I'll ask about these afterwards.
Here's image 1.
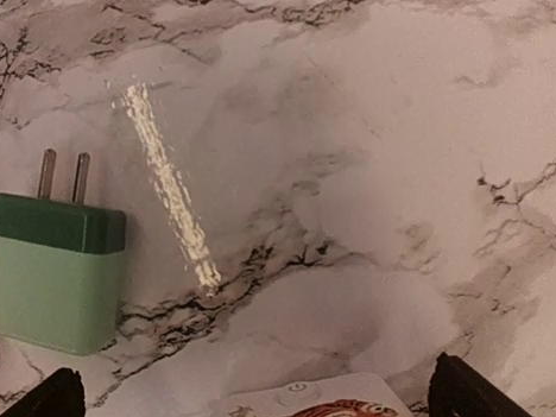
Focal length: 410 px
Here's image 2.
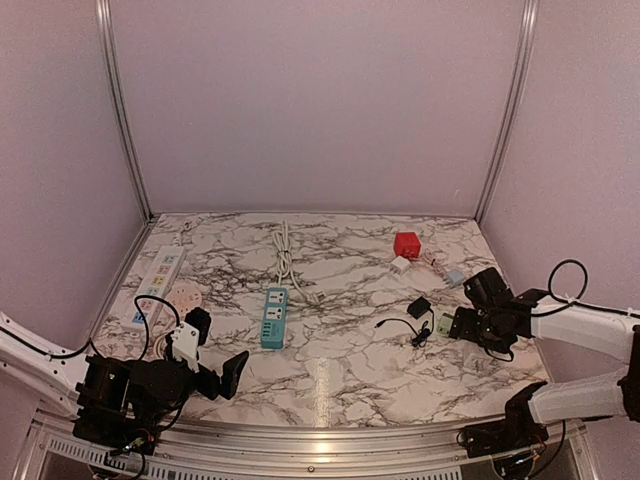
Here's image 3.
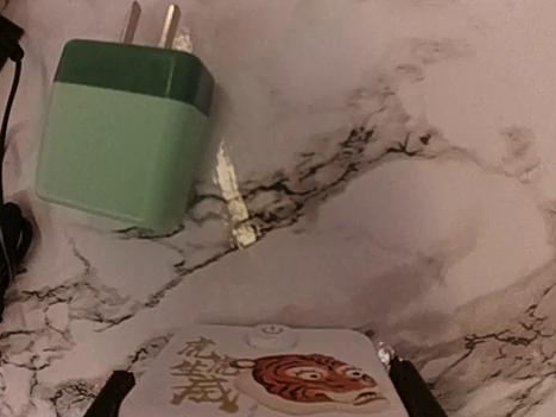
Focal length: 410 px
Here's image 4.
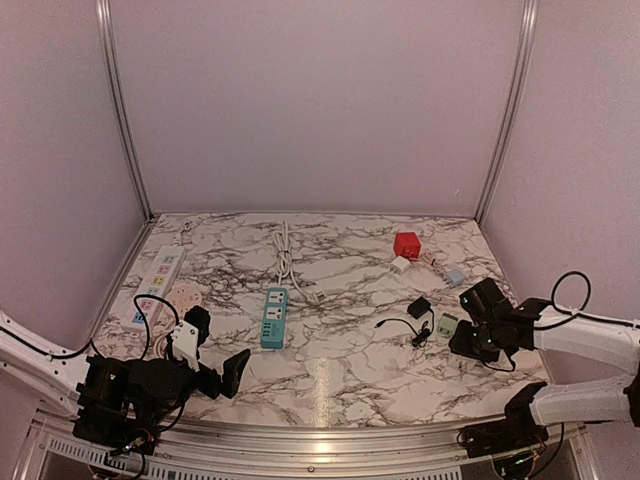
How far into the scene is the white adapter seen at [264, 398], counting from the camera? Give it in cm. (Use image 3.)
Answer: approx. 7.2 cm
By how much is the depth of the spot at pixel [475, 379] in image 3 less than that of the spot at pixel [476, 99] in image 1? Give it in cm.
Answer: 2.2 cm
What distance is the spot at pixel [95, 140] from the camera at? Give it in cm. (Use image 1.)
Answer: approx. 13.2 cm
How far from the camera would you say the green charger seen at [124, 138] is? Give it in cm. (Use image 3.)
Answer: approx. 9.3 cm
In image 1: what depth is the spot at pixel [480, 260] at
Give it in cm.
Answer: approx. 13.8 cm
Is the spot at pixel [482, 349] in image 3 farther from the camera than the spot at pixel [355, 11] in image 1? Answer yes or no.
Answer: no
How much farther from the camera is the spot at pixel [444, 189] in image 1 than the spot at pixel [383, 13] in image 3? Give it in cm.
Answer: 2.2 cm
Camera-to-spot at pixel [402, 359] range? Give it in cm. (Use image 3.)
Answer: approx. 11.9 cm
